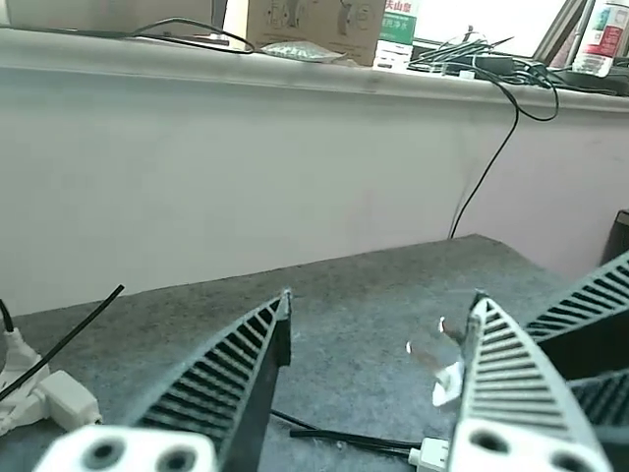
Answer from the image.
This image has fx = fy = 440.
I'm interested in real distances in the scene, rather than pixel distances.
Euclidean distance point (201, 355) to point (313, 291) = 59.6 centimeters
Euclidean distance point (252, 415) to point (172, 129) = 57.3 centimeters
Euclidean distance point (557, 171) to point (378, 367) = 76.7 centimeters
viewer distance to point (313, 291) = 69.1 centimeters
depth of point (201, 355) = 9.8 centimeters
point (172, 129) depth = 60.4 centimeters
